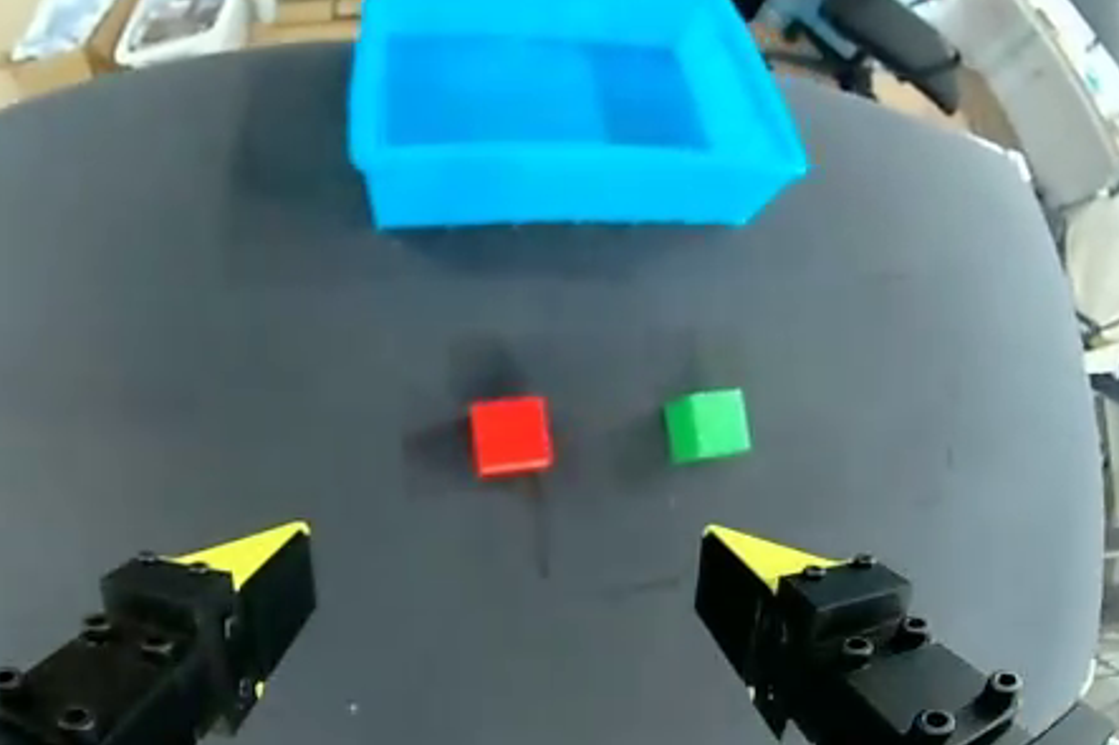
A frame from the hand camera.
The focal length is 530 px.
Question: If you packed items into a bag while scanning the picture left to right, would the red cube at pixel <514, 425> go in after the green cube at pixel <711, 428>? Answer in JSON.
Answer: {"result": "no"}

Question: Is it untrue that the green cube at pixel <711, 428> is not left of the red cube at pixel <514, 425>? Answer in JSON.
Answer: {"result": "no"}

